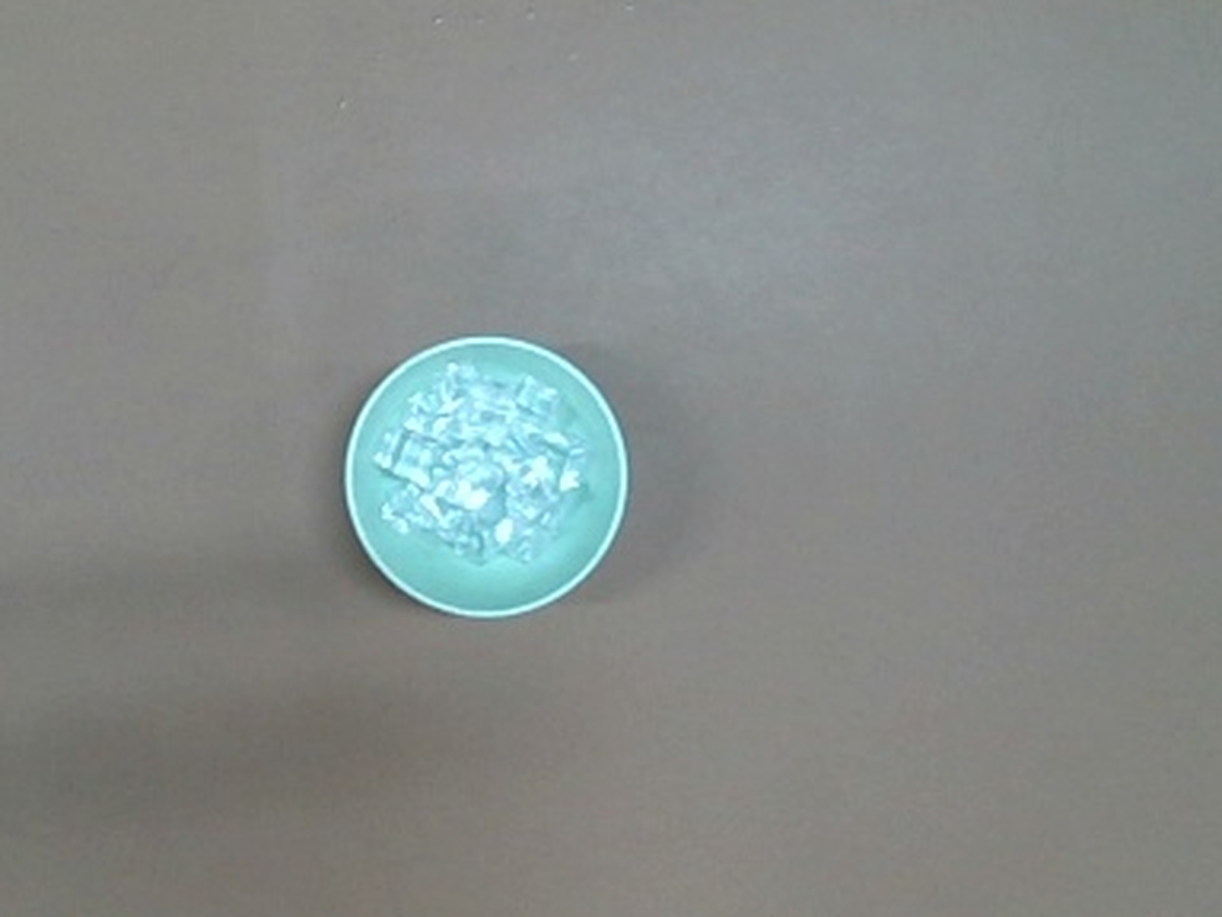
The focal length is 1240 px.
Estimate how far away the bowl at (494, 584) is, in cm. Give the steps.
Real size: about 14.1 cm
Edge pixels: (345, 477), (625, 477)
Apparent size = 625 - 345 = 280 px
Distance = focal length * real size / apparent size = 1240 * 14.1 / 280 = 62.4 cm
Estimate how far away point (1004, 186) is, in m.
0.623
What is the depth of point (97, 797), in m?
0.670
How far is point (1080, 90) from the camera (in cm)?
61.7
